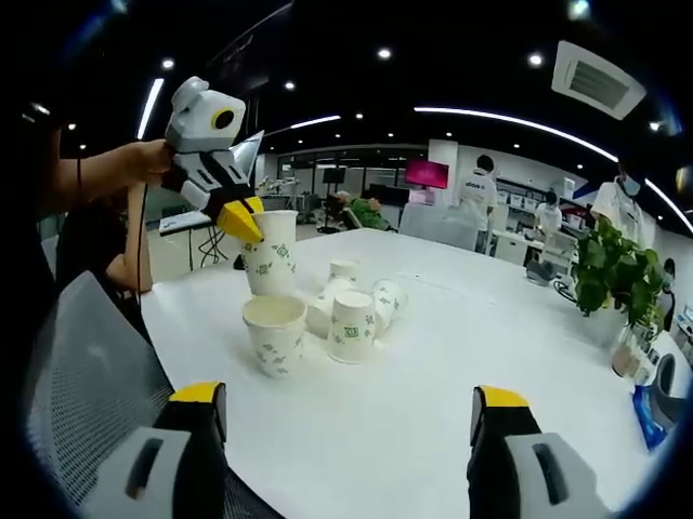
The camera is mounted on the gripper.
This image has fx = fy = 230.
the surface at <497, 324> or the surface at <298, 195> nearer to camera The surface at <497, 324>.
Camera-to-surface at <360, 437> range? A rough figure will do. ~19 cm.
From this vantage point, how far off is the surface at <279, 386>? A rough figure will do. ~25 cm.
